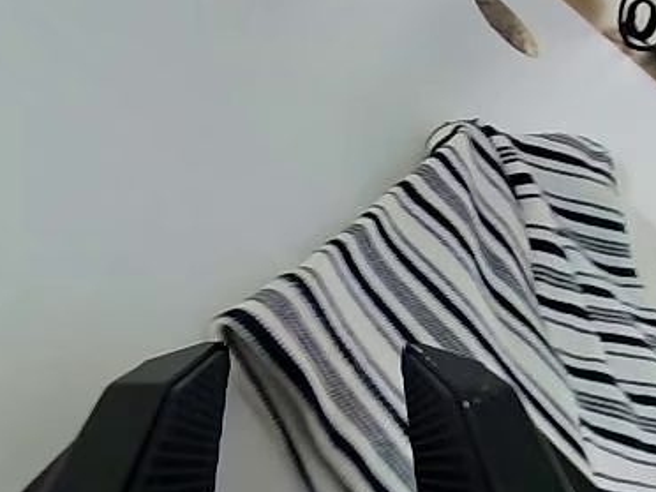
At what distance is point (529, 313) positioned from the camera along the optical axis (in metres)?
0.171

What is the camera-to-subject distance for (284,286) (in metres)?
0.124

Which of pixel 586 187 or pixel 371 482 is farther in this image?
pixel 586 187

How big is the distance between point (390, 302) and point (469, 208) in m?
0.056

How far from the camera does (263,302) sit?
11.8 cm

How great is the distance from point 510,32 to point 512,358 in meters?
0.261

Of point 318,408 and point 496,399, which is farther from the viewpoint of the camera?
point 318,408

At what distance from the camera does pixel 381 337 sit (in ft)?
0.421

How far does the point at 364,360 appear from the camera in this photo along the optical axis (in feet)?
0.397

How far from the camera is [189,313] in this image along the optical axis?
0.120m

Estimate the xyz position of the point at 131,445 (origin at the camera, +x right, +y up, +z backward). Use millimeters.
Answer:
(-24, -24, -61)

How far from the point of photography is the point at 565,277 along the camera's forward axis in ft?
0.652

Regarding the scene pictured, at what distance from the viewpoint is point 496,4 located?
0.365 meters

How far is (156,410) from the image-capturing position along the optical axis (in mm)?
66

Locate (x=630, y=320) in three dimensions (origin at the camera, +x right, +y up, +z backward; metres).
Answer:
(0.118, -0.029, -0.206)

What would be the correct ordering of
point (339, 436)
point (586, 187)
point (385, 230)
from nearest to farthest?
point (339, 436)
point (385, 230)
point (586, 187)

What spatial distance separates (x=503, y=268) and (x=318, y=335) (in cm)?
8.1

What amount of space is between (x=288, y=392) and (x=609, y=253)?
0.560ft

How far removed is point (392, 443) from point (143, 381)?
2.40 inches

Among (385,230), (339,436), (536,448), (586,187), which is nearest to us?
(536,448)

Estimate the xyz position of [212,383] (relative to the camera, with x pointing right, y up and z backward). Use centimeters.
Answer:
(-1.9, -2.2, -8.4)

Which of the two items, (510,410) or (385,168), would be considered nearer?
(510,410)

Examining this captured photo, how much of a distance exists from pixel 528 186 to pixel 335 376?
0.430ft
